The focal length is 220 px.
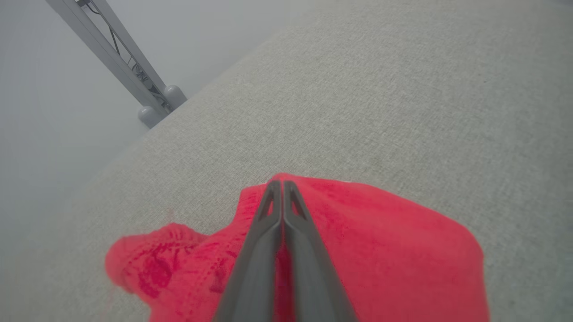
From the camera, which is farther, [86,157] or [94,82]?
[86,157]

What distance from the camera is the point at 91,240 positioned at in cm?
18.8

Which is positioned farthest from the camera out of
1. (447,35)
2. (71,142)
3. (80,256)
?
(71,142)

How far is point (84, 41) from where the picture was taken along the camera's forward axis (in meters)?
0.35

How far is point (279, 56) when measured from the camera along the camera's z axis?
26.8 cm

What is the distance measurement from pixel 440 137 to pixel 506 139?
49 mm

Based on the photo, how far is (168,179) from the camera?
203mm

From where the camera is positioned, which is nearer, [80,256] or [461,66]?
[80,256]

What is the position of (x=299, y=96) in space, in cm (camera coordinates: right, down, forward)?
(1.2, -7.5, 22.1)

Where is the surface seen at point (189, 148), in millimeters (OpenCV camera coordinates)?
(-97, -22, 217)

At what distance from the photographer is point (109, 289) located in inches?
6.26

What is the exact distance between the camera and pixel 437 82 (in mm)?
198

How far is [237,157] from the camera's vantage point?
19.7 cm

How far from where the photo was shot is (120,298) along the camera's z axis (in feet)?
0.51

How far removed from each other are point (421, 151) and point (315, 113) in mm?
94

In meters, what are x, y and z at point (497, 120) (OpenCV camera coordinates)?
(0.169, -0.041, 0.170)

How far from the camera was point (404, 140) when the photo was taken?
0.17 m

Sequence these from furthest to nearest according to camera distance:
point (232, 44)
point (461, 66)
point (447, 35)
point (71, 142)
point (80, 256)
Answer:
point (232, 44) → point (71, 142) → point (447, 35) → point (461, 66) → point (80, 256)

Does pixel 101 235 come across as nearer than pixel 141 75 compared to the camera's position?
Yes

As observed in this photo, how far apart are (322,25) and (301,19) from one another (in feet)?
0.14

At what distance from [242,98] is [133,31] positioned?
1.099 feet

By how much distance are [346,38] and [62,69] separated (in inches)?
17.92

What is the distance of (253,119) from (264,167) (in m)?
0.06
